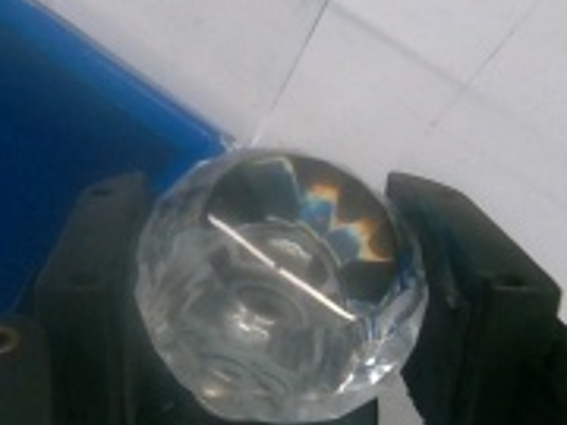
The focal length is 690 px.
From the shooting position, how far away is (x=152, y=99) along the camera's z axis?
0.520 ft

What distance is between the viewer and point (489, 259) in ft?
0.27

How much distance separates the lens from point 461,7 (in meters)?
0.22

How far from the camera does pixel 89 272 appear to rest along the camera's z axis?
0.252 ft

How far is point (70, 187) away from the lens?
0.14 metres

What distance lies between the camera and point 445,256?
86 mm

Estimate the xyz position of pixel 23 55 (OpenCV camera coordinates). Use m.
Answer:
(-0.063, -0.038, 0.160)

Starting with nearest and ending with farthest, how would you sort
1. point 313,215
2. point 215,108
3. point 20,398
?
point 20,398
point 313,215
point 215,108

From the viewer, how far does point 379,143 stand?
0.612 ft

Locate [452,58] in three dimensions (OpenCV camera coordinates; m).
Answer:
(0.050, -0.046, 0.210)

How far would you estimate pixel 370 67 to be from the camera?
0.20m

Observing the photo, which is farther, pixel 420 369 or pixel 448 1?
pixel 448 1

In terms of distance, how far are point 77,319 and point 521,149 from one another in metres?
0.15

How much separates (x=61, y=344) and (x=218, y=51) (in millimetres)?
135

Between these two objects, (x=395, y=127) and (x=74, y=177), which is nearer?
(x=74, y=177)

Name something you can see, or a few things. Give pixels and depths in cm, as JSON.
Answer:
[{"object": "faceted crystal-like knob", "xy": [278, 288], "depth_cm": 8.1}]
